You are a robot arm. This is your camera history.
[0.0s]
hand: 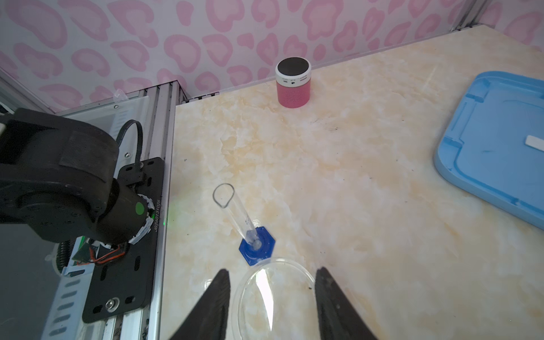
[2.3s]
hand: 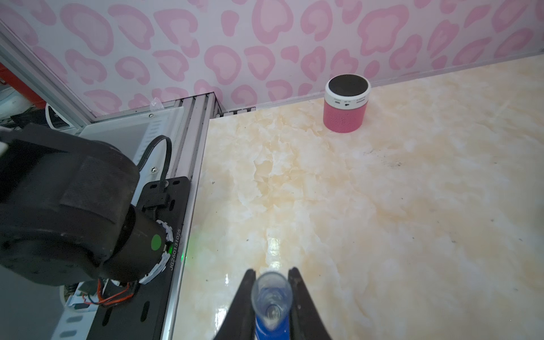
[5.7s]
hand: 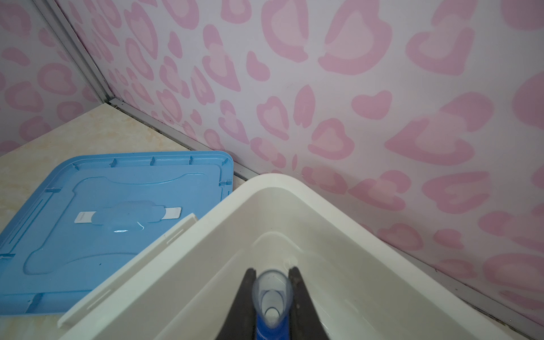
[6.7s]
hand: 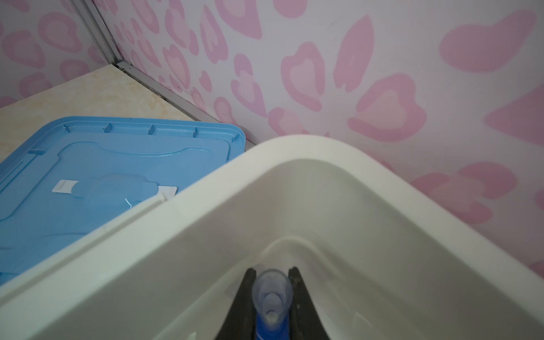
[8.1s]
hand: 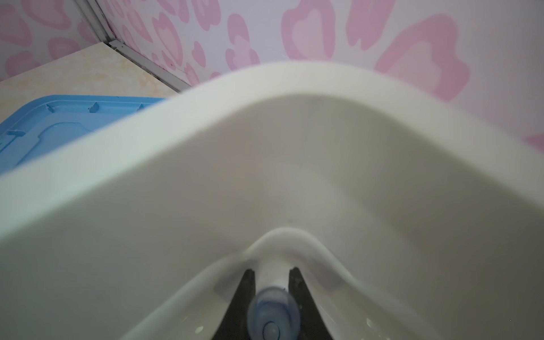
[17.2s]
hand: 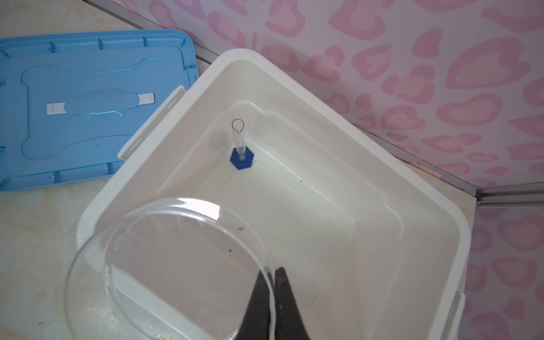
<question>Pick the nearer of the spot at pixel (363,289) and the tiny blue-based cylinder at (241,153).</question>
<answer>The spot at pixel (363,289)</answer>
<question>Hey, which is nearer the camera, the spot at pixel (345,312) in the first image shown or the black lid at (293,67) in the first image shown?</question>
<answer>The spot at pixel (345,312) in the first image shown</answer>
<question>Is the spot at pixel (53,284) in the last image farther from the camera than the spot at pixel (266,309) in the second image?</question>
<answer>Yes</answer>
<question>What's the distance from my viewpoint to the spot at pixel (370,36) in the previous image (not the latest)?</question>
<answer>14.0 centimetres</answer>
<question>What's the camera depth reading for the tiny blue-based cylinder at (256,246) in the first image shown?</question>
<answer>22.1 centimetres</answer>
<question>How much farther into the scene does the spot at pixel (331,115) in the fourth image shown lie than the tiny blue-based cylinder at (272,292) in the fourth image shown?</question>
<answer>13.8 centimetres</answer>
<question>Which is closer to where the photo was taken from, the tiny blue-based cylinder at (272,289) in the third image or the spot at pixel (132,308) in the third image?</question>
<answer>The tiny blue-based cylinder at (272,289) in the third image</answer>
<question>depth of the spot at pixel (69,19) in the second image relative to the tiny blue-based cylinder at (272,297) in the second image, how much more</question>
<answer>24.2 centimetres</answer>
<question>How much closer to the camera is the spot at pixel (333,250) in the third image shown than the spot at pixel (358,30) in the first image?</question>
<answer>30.9 centimetres</answer>
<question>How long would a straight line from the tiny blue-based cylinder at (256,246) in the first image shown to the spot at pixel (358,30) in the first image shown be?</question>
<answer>51.3 centimetres</answer>
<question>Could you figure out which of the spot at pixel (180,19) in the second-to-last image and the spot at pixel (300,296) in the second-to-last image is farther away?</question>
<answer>The spot at pixel (180,19) in the second-to-last image</answer>
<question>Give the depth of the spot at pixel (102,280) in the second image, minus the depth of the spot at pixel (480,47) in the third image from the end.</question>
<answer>9.1 centimetres</answer>
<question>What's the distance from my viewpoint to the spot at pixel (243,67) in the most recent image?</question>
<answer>20.7 centimetres</answer>
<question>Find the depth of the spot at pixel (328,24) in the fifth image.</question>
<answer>15.3 centimetres</answer>
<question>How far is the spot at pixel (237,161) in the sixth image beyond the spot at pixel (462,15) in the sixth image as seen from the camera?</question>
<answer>14.0 centimetres</answer>
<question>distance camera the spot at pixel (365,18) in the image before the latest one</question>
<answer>13.6 centimetres</answer>
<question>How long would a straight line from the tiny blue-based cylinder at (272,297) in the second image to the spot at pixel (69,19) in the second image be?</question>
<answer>49.6 centimetres</answer>
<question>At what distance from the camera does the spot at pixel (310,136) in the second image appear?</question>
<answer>30.4 centimetres</answer>
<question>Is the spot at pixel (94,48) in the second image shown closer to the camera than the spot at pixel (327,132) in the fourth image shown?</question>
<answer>No</answer>
